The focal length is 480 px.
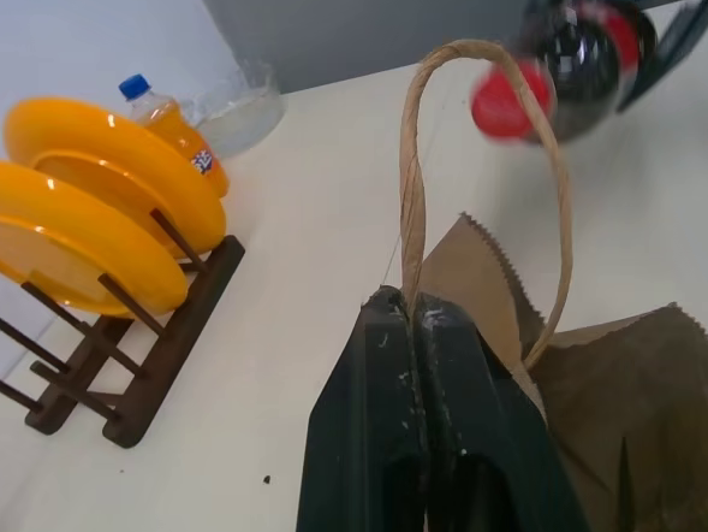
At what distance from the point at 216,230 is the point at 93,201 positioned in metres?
0.12

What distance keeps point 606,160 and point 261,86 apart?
0.47 meters

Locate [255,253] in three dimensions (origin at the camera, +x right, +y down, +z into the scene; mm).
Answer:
(-96, -12, 467)

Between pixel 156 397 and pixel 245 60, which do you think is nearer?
pixel 156 397

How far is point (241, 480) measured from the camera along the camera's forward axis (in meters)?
0.30

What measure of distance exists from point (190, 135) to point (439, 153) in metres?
0.26

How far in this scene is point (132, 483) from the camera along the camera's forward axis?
1.106ft

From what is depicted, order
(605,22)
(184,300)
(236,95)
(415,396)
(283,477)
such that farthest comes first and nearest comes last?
(236,95) > (184,300) > (283,477) > (605,22) > (415,396)

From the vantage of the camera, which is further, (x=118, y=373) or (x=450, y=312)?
(x=118, y=373)

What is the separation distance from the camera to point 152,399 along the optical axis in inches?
14.61

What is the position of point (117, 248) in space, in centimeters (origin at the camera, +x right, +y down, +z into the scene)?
(-15.9, -1.2, 32.0)

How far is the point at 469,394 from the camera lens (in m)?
0.06

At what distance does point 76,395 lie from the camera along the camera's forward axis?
13.64 inches

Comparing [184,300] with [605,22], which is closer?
[605,22]

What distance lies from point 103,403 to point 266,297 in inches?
5.79

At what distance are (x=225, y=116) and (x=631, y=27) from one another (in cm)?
50.0

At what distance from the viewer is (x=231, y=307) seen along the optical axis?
42.7 cm

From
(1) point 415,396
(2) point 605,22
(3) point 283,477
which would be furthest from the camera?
(3) point 283,477

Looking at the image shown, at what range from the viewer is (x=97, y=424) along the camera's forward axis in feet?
1.29

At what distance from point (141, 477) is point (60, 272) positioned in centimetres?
16.1

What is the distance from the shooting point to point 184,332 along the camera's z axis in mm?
400

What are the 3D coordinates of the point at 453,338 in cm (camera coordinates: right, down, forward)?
(1.5, 1.1, 7.2)

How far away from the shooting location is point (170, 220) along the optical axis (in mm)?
385
